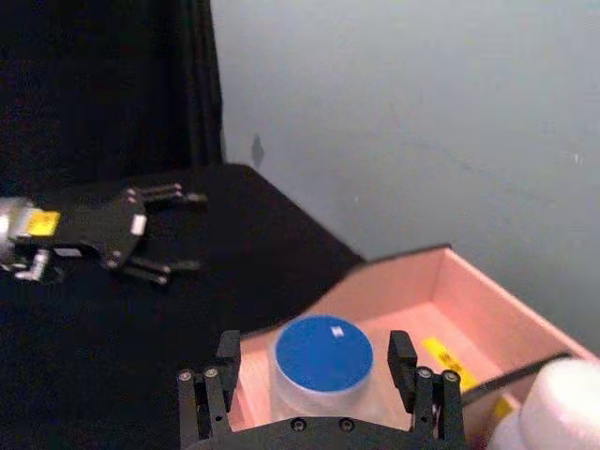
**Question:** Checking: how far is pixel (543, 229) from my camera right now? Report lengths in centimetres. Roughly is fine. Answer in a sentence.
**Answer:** In camera coordinates, pixel (543, 229) has a depth of 29 centimetres.

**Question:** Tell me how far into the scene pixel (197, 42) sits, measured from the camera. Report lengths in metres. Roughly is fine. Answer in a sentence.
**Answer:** Pixel (197, 42) has a depth from the camera of 0.83 metres.

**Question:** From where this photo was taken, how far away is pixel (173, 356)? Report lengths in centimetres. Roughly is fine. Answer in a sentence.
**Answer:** Pixel (173, 356) sits 36 centimetres from the camera.

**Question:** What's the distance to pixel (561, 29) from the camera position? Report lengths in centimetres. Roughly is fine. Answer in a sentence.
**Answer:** The range from the camera to pixel (561, 29) is 25 centimetres.

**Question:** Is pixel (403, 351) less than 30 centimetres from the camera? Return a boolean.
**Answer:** True

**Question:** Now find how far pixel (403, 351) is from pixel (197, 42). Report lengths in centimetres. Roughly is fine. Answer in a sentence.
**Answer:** A string stretched from pixel (197, 42) to pixel (403, 351) would measure 87 centimetres.

